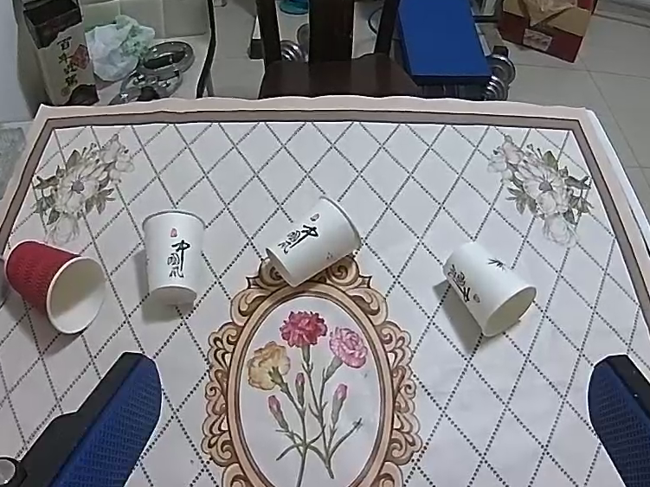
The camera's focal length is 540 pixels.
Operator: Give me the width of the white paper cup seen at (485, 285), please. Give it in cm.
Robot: 6.1 cm
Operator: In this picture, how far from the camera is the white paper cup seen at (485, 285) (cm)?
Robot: 54.7 cm
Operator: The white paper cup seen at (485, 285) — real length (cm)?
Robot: 10.5 cm
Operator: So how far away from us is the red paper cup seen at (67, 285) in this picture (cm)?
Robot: 51.2 cm
